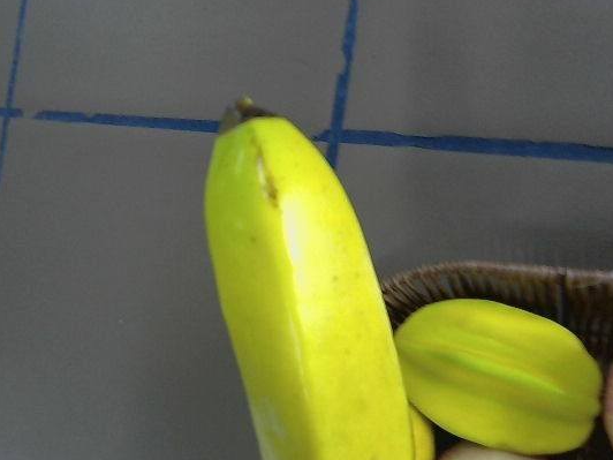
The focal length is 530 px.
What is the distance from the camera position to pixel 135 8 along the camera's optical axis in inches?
19.51

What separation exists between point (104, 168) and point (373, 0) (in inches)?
11.32

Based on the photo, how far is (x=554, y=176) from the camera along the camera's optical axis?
323 mm

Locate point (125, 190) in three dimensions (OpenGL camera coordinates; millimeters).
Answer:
(-167, 36, -486)

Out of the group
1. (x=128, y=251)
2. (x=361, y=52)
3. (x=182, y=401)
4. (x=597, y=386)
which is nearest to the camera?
(x=597, y=386)

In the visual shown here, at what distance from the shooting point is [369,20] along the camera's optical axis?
1.263ft

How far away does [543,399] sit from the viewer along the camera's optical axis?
0.829 ft

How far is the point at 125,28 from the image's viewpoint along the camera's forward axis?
500mm

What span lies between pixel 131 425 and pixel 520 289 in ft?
1.14

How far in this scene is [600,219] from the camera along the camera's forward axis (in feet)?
1.02

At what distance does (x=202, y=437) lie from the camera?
1.406 feet

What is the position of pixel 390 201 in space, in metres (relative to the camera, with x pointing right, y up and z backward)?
(0.058, 0.020, -0.369)

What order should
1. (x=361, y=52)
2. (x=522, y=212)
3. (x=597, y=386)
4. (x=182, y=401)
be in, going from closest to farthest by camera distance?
1. (x=597, y=386)
2. (x=522, y=212)
3. (x=361, y=52)
4. (x=182, y=401)

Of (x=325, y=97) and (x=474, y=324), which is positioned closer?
(x=474, y=324)

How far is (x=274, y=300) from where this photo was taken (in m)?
0.12

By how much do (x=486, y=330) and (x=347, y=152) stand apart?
16.7cm

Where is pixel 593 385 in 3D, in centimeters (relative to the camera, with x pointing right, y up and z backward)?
(13.6, -7.4, -25.5)

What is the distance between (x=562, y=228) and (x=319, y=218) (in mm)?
243

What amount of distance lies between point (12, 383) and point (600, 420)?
0.53 metres

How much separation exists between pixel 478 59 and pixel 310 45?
0.416 ft

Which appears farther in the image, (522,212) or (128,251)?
(128,251)

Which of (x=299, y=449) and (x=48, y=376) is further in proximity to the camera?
(x=48, y=376)

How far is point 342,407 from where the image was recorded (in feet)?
0.40
